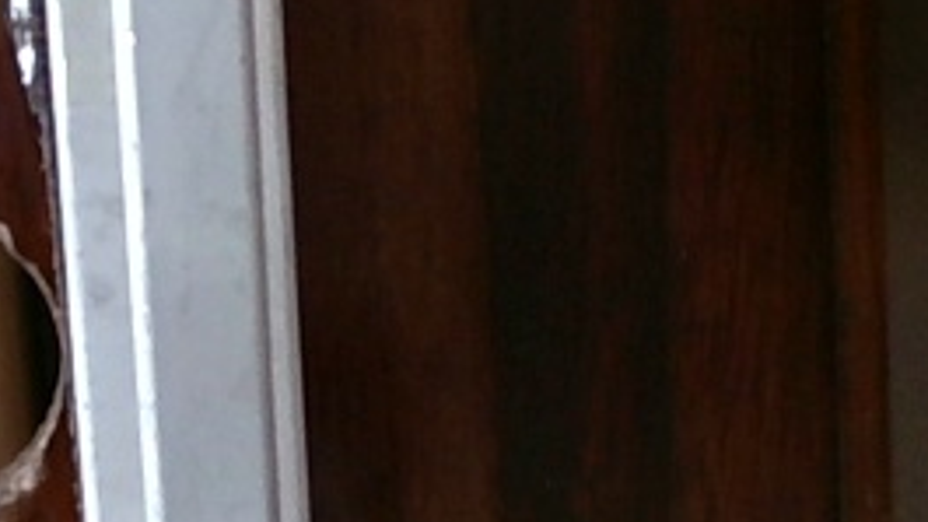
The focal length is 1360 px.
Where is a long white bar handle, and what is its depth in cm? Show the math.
Position in the image: (169, 292)
Opposite edges: (66, 261), (293, 248)
Span in the image = √((293 - 66)² + (261 - 248)²) = 227 px
Real span ≈ 2.6 cm
Depth = focal length × real span / span in the image = 1360 × 2.6 / 227 = 15.6 cm
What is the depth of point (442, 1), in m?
0.189
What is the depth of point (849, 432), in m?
0.296
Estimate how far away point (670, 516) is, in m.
0.290
